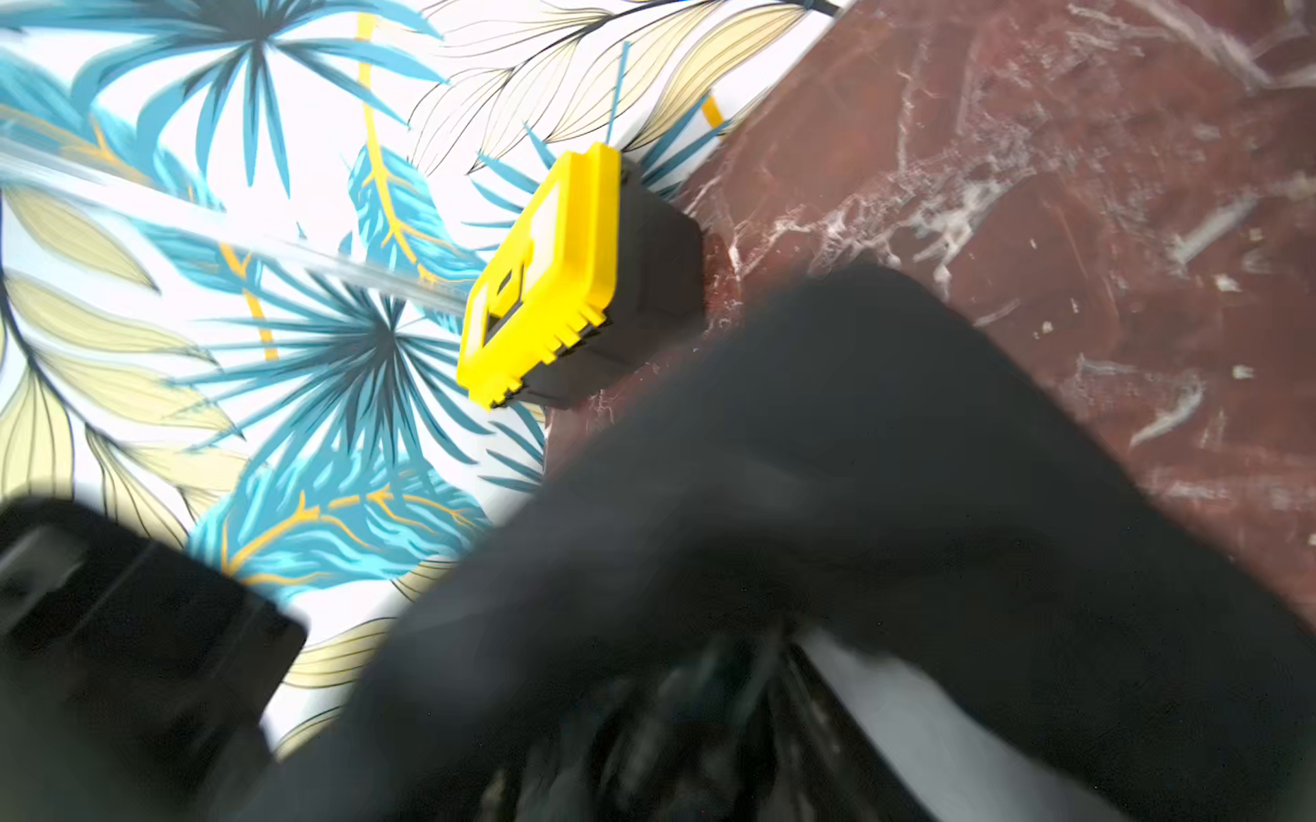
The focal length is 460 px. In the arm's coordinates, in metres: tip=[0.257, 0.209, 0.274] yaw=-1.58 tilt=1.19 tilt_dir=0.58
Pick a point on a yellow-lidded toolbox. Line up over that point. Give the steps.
Yellow-lidded toolbox: at (587, 289)
Going straight down, the gripper lands at: (649, 667)
Error right in the image ≈ -0.221 m
Error up in the image ≈ 0.266 m
Image right, in the arm's axes = (cos(yaw), sin(yaw)) = (cos(-1.58), sin(-1.58)) = (-0.009, -1.000)
Image up, in the arm's axes = (-sin(yaw), cos(yaw)) = (1.000, -0.009)
Move = error right × image right + error up × image up = -0.221 × (-0.009, -1.000) + 0.266 × (1.000, -0.009) = (0.268, 0.219) m
Goal = tip + move = (0.257, 0.209) + (0.268, 0.219) = (0.525, 0.428) m
Length of the move = √(0.268² + 0.219²) = 0.346 m
Lined up to begin with (within 0.02 m)? 0.346 ≥ 0.02, so no
